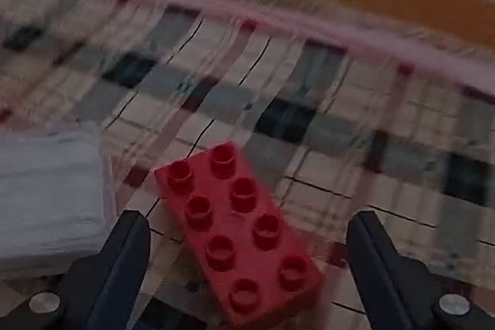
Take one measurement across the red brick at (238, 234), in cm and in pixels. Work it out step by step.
Physical size ~ 3.0 cm
Opposite edges: (194, 259), (281, 212)
Size in the image = sqrt((281 - 194)**2 + (259 - 212)**2) = 99 px
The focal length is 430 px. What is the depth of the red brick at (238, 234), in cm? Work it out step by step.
Depth = focal length * physical size / size in the image = 430 * 3.0 / 99 = 13.0 cm
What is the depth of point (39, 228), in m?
0.125
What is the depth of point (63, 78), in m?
0.208
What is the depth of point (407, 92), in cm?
19.7
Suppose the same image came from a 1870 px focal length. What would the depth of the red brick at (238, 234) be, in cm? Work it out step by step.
Depth = focal length * physical size / size in the image = 1870 * 3.0 / 99 = 56.7 cm
